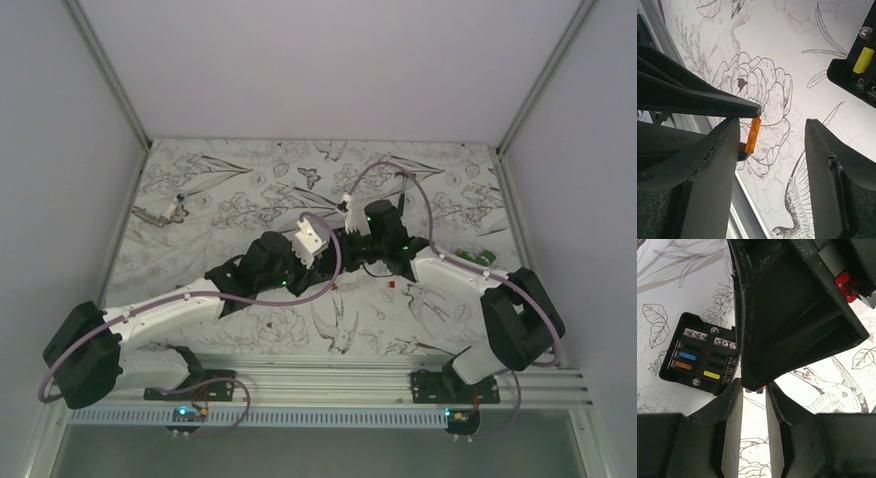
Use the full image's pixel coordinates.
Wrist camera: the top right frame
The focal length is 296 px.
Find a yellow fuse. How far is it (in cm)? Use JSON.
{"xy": [863, 60], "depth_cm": 20.8}
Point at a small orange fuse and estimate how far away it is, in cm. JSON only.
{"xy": [753, 134], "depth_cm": 15.5}
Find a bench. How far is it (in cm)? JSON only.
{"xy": [781, 19], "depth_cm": 30.3}
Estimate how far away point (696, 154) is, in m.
0.093
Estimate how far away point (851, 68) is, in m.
0.231
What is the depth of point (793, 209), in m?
0.290
